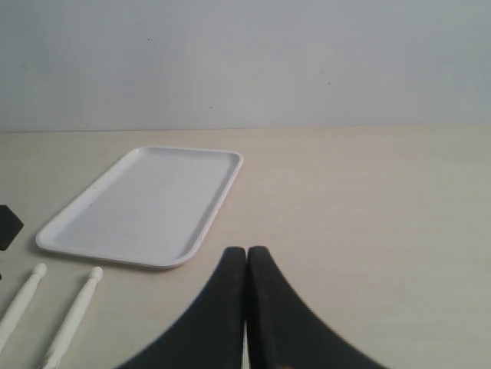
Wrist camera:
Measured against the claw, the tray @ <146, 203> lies left.
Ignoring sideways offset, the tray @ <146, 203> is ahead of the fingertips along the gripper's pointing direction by 0.349 m.
